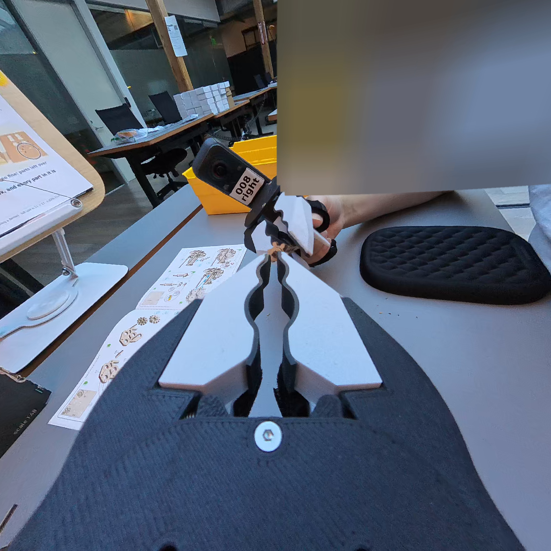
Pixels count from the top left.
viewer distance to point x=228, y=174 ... 26.5 centimeters
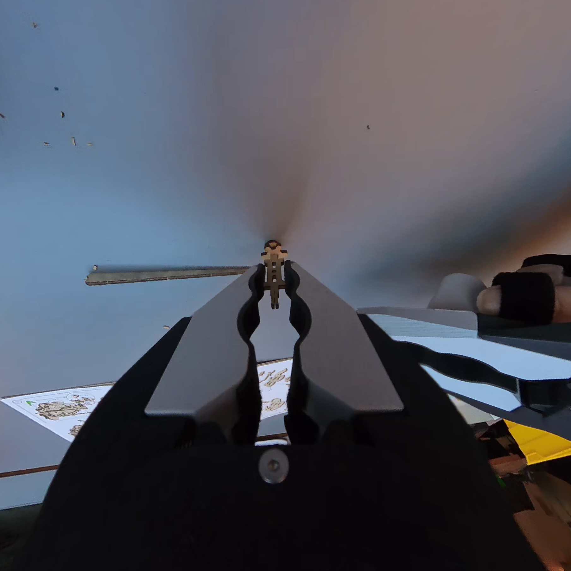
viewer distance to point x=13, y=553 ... 304.5 centimeters
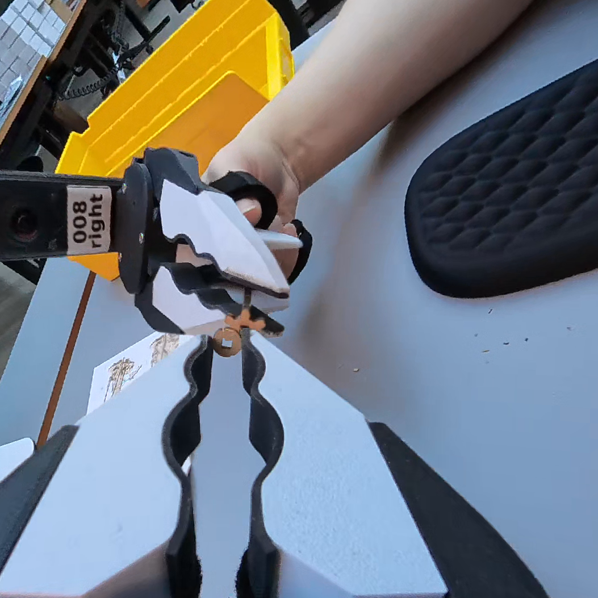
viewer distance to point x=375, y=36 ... 35.1 centimeters
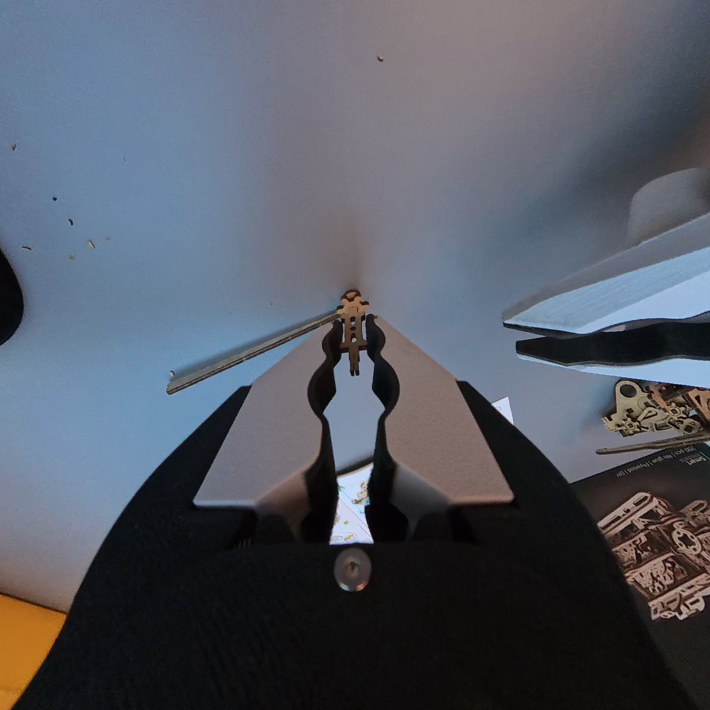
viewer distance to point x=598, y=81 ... 12.8 centimeters
